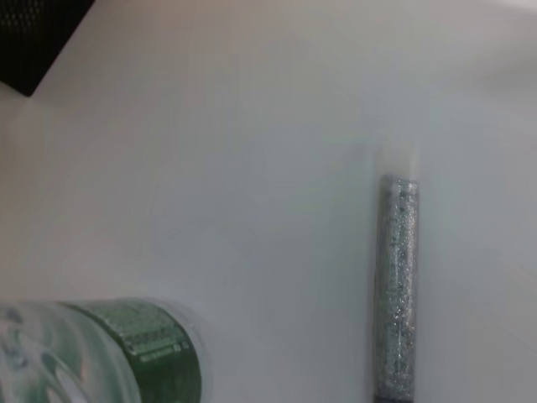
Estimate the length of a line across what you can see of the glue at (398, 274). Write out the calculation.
Real size ≈ 1.5 cm
Opposite edges: (375, 274), (416, 275)
Size in the image = √((416 - 375)² + (275 - 274)²) = 41 px
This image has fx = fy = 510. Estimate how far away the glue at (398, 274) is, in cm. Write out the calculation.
Depth = focal length × real size / size in the image = 510 × 1.5 / 41 = 18.7 cm
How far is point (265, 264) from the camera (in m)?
0.204
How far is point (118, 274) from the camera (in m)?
0.212
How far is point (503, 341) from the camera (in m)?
0.187
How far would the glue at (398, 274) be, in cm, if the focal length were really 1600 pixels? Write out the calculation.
Depth = focal length × real size / size in the image = 1600 × 1.5 / 41 = 58.5 cm
